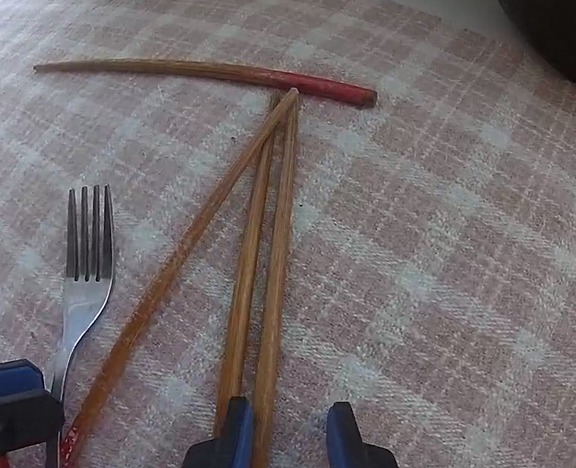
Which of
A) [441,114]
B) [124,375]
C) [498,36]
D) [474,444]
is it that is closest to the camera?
[474,444]

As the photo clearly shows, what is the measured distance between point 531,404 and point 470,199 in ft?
0.26

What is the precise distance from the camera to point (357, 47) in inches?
7.42

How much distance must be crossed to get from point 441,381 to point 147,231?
123 mm

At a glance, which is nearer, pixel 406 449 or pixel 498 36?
pixel 406 449

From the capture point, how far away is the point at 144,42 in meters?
0.21

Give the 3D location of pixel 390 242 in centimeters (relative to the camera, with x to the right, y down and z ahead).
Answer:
(3.6, 0.3, 14.3)

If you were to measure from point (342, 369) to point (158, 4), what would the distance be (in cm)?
24.6

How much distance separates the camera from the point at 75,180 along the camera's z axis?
17.6 cm

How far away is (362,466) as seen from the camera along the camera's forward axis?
8.2 centimetres

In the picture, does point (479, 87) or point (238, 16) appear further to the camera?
point (238, 16)

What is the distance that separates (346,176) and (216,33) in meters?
0.12

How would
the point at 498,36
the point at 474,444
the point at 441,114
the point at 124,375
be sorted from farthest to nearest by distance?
the point at 498,36, the point at 441,114, the point at 124,375, the point at 474,444

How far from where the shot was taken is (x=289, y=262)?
0.14m

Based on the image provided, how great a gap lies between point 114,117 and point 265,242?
0.356 feet

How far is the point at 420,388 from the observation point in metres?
0.12

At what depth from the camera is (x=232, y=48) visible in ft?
0.65

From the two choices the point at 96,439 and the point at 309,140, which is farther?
the point at 309,140

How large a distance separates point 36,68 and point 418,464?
30.3cm

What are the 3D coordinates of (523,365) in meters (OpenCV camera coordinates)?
(0.082, 0.042, 0.119)

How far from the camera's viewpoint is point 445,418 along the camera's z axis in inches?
4.55

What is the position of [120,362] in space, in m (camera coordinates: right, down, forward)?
(-0.061, 0.045, 0.135)

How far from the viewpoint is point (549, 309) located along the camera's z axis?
126 mm
